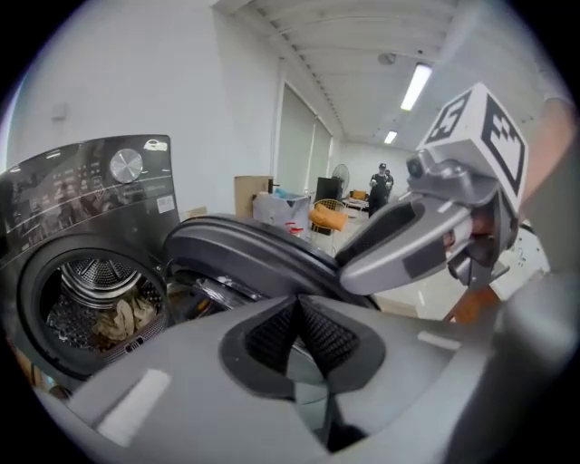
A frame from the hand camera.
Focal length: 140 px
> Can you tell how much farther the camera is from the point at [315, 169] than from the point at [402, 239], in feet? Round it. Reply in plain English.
Taking the point at [402, 239] as the reference, the point at [315, 169] is farther away by 11 feet.
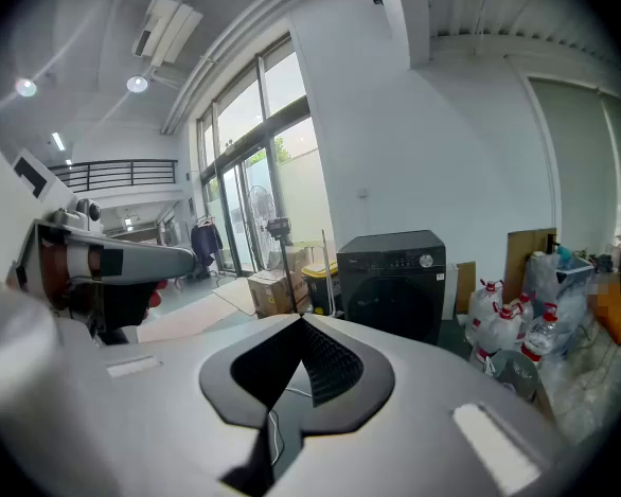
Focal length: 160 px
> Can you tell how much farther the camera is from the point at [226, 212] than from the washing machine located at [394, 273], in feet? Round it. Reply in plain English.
Taking the washing machine located at [394, 273] as the reference, the point at [226, 212] is farther away by 8 feet.
